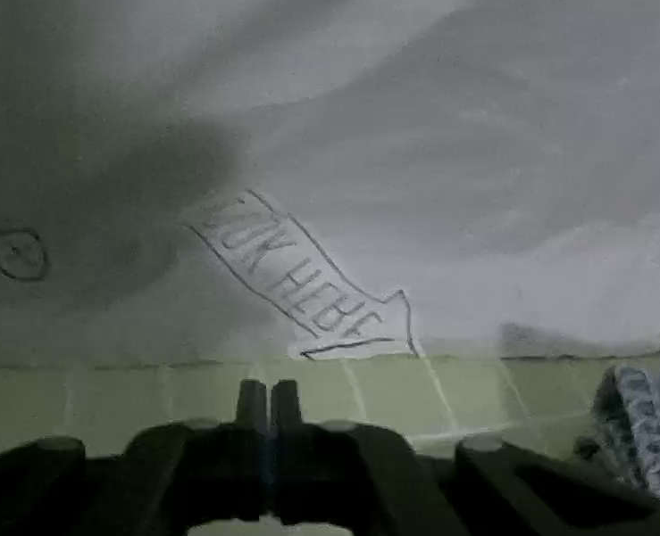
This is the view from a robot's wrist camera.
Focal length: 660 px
Work out whether the spot at (522,408) or the spot at (421,103) is the more distant one.
The spot at (522,408)

Find the distance between the spot at (157,190) and the camera. Report lengths in mm.
240 millimeters

What is the distance between the spot at (313,131) and the spot at (421,103), measured point to point (mm)?
41 millimeters

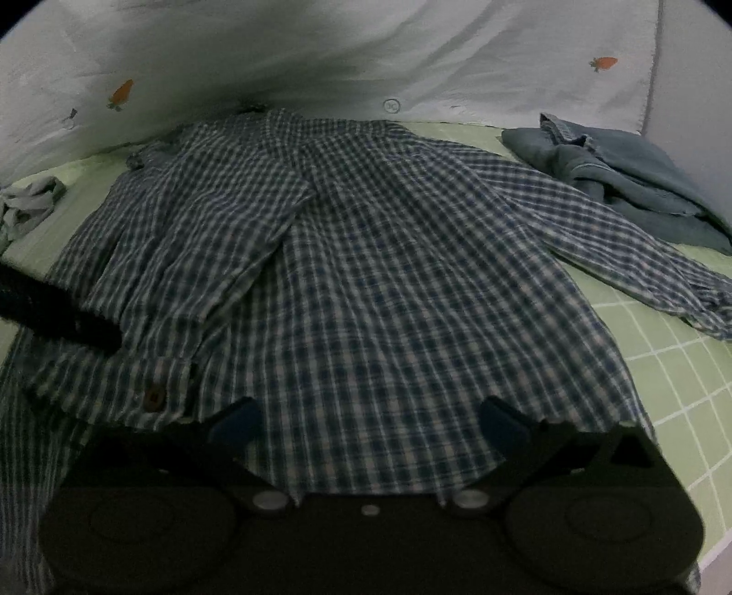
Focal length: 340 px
Work out whether the spot at (529,536) or the spot at (267,256) is the more distant one.
The spot at (267,256)

Find the distance between the spot at (533,139) and the camera. Report lengths in mm.
355 millimeters

What is the distance between the spot at (306,417) and the spot at (529,536), measured point to point (mm)?
114 millimeters

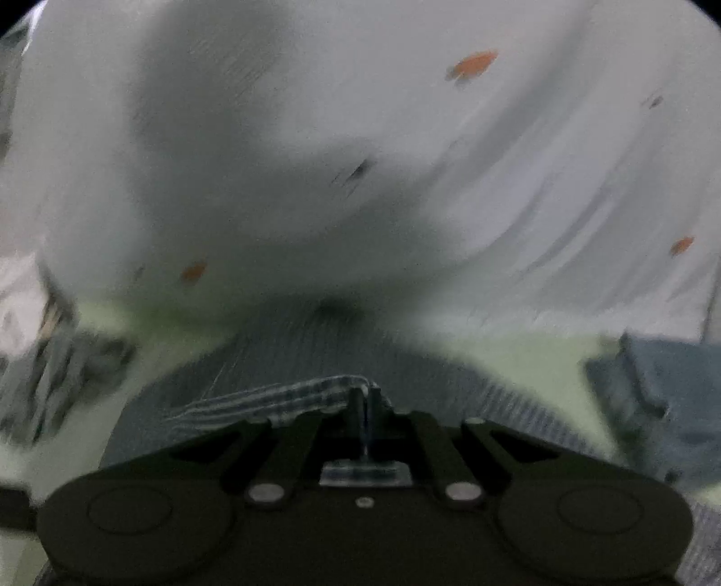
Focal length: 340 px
Work out whether the spot at (306,169) or the spot at (321,94) is the more distant one.
The spot at (306,169)

Find the distance between the spot at (303,262) and the camera. Report lengths in mm.
441 millimeters

What is the distance between the spot at (303,262) and the spot at (367,66), measured point to point (mm)?
262 millimeters

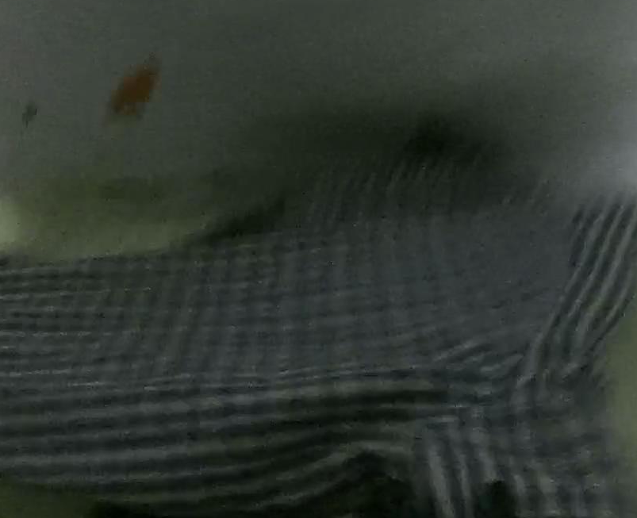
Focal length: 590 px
Work out whether the spot at (378,10) or the spot at (199,214) is the more distant one.
The spot at (199,214)

Find the distance between the spot at (118,249) and the camera. Report lengths in mm.
482 millimeters

What is the distance between the spot at (118,249) and the spot at (426,0), measured point to point (mm)?
310 millimeters

